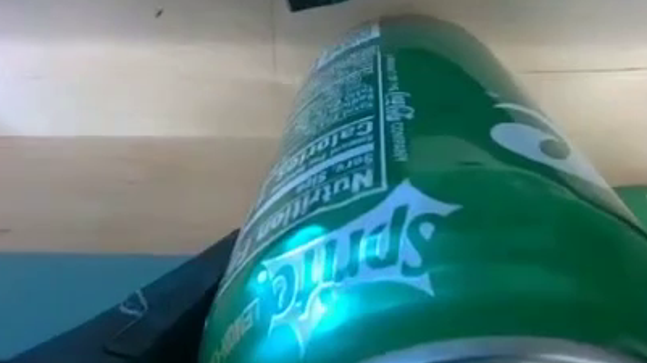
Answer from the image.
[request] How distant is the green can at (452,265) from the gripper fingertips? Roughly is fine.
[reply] Around 5 centimetres.
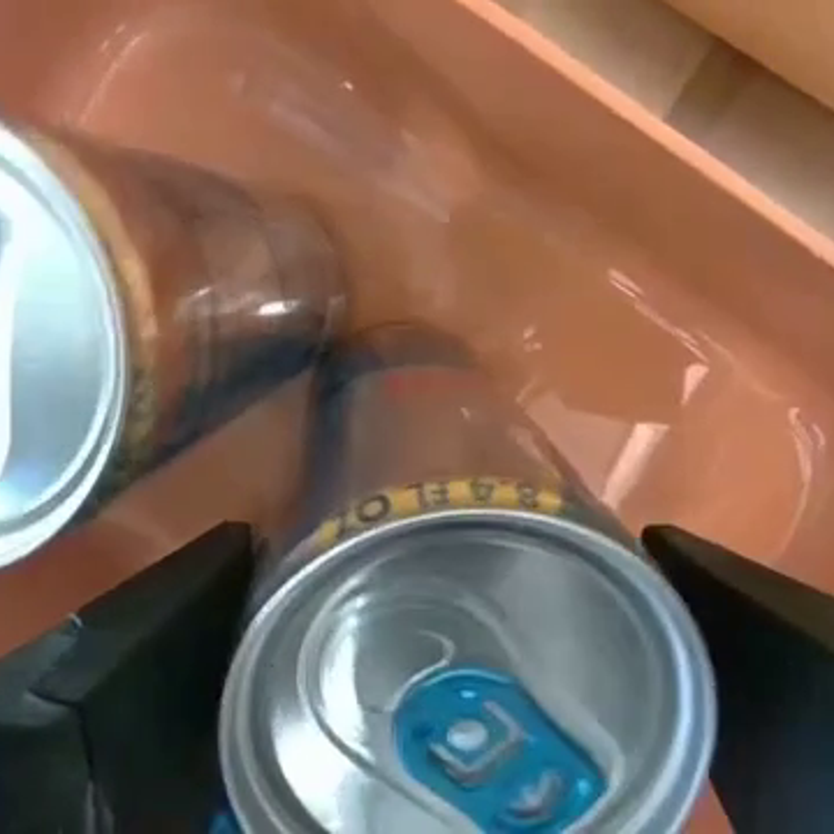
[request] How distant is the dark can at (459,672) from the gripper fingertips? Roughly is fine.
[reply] Around 4 centimetres.
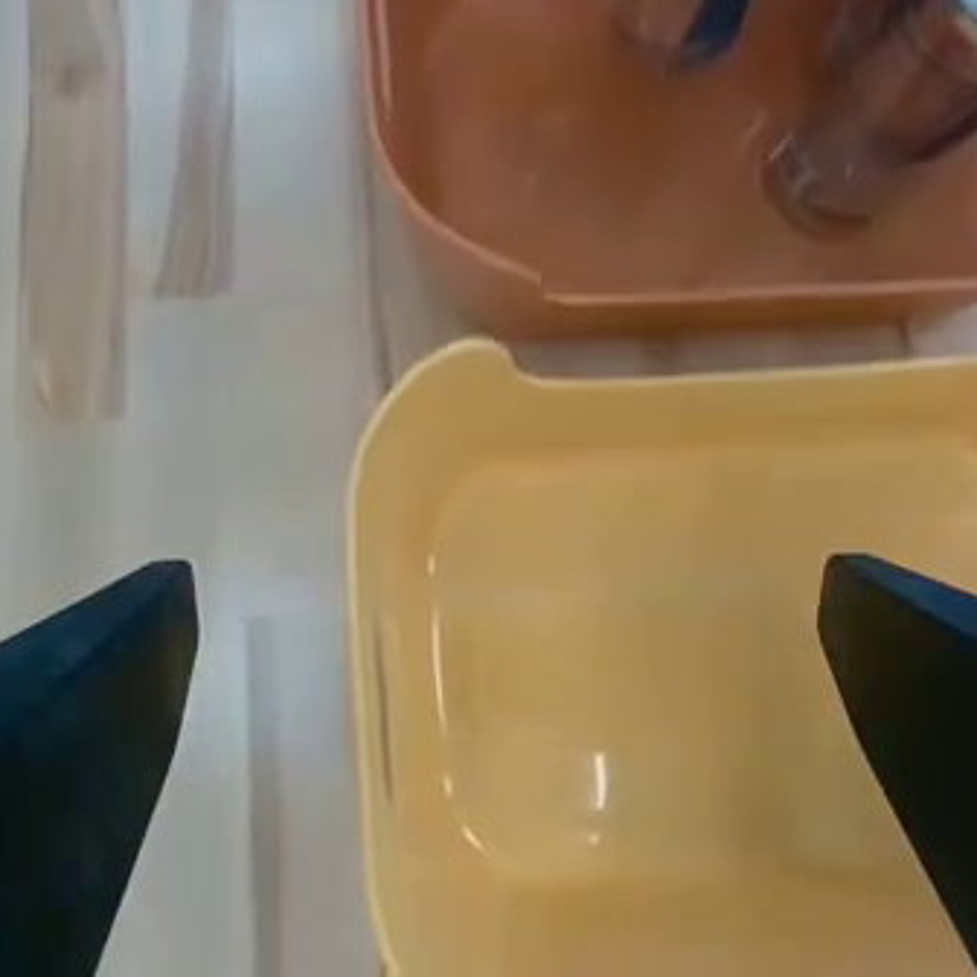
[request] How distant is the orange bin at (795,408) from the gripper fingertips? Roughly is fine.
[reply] Around 25 centimetres.
